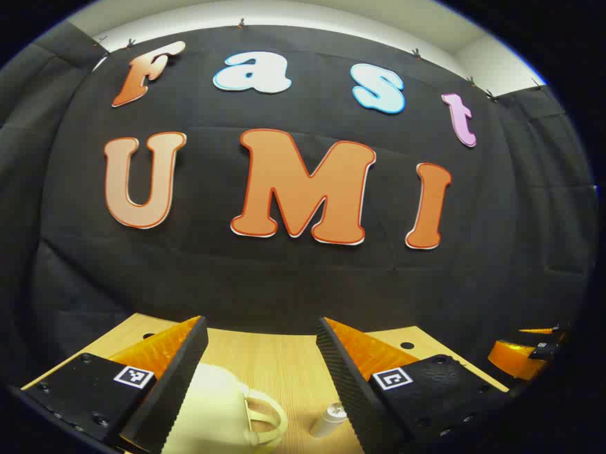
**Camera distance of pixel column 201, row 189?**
51.4 cm

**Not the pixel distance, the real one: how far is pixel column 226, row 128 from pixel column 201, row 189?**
19.0 cm

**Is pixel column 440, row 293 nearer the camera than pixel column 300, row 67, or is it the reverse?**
Pixel column 300, row 67

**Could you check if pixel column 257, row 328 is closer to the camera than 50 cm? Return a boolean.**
False

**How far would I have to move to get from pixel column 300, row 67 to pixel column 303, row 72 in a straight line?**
2.2 cm

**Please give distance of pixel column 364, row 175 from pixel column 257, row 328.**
61.2 cm

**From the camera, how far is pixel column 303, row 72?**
47.5 cm

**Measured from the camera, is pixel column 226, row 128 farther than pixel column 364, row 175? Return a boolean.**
False

